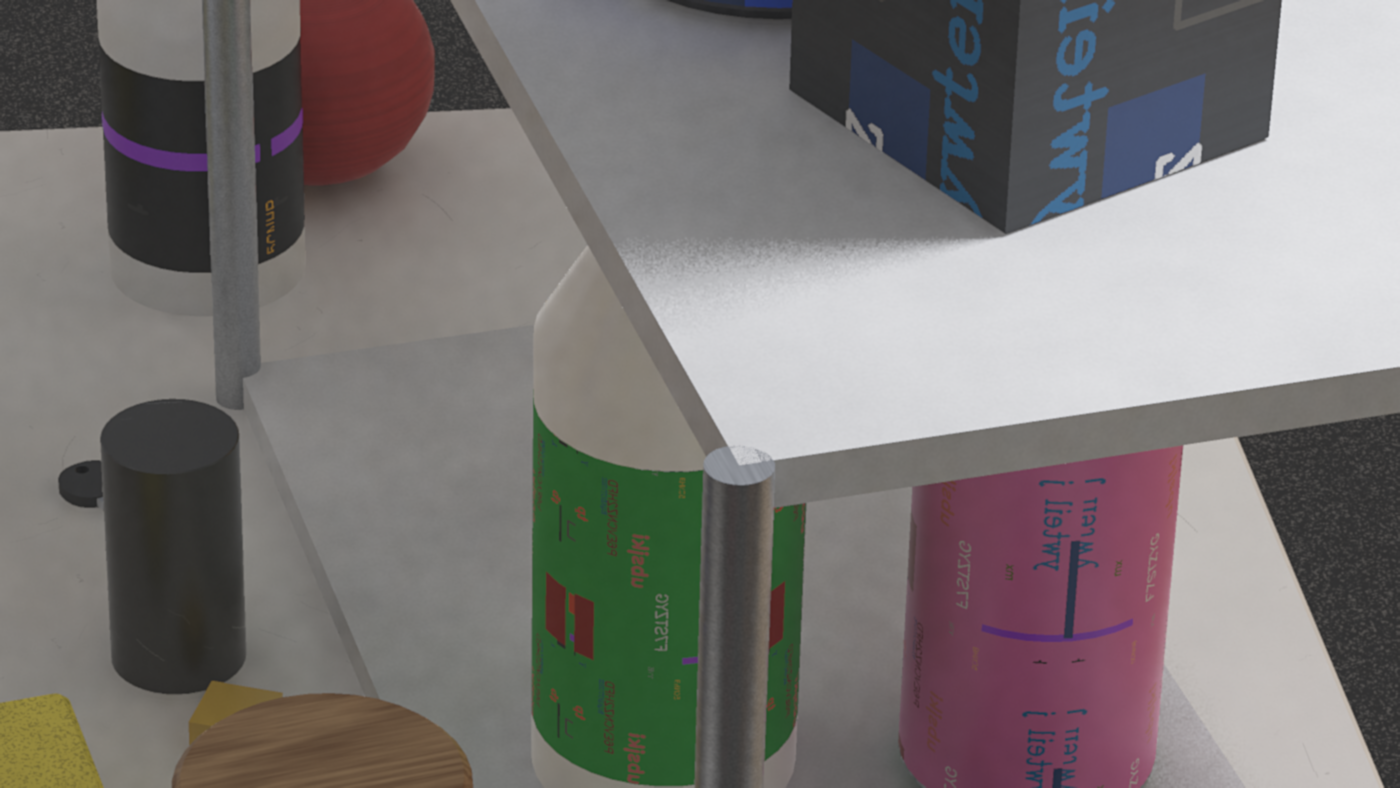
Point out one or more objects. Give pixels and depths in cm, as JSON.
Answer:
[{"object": "can", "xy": [1039, 624], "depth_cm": 120.0}]

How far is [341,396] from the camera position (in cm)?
140.2

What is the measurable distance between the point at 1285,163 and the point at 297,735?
0.26m

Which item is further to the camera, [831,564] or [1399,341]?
[831,564]

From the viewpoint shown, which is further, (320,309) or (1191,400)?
(320,309)

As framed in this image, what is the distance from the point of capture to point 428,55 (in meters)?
1.51

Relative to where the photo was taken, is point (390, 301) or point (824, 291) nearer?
point (824, 291)

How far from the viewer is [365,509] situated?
135.3 cm

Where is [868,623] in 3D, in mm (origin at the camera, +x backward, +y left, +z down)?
(-1312, -45, 61)

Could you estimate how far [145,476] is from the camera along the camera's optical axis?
1260 mm

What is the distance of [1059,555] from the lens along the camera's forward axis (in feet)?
3.90

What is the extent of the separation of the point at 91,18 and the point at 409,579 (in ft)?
5.71

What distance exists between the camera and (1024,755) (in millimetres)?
1221

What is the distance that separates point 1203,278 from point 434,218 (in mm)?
569

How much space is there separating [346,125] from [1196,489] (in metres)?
0.29

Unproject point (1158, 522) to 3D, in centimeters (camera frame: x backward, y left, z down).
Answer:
(-119.9, -11.2, 3.1)

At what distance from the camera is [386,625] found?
4.287ft

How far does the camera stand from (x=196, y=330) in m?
1.45
